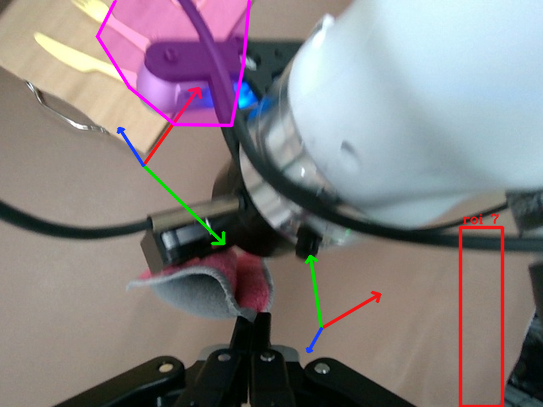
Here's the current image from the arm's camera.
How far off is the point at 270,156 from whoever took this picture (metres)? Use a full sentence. The depth at the point at 270,156 is 0.133 meters.
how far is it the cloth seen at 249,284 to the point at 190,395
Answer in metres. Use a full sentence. Taking depth into account, the cloth seen at 249,284 and the point at 190,395 are 0.093 meters apart.
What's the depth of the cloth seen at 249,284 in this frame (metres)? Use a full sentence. The cloth seen at 249,284 has a depth from the camera of 0.181 meters.
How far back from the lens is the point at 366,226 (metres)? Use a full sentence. The estimated depth of the point at 366,226 from the camera is 0.123 meters.
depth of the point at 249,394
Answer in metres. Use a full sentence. The depth at the point at 249,394 is 0.093 meters.
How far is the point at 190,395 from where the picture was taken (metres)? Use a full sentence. From the look of it, the point at 190,395 is 0.089 meters from the camera.
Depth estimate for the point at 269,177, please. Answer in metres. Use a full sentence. The point at 269,177 is at a depth of 0.132 meters.
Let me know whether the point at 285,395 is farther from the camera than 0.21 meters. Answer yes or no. No
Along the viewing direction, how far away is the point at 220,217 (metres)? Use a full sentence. The point at 220,217 lies at roughly 0.174 meters from the camera.
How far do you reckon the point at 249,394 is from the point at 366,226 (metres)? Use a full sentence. The direct distance between the point at 249,394 and the point at 366,226 works out to 0.069 meters.
